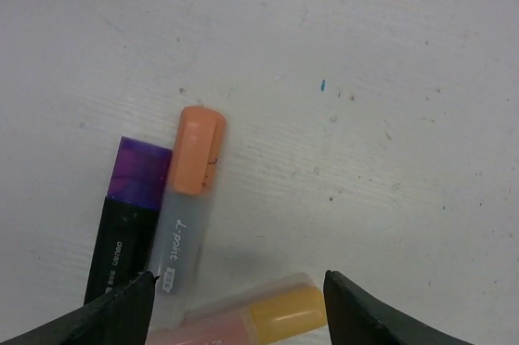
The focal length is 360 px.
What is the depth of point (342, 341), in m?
0.12
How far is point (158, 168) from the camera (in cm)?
18.5
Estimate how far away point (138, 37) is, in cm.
19.1
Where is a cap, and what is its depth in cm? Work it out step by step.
Pixel: (137, 184)
Opposite edges: (132, 203), (147, 144)
Apparent size = √((147 − 132)² + (203 − 144)²) = 61 px
True size ≈ 3.1 cm
Depth = focal length × true size ÷ apparent size = 360 × 3.1 ÷ 61 = 18.3 cm
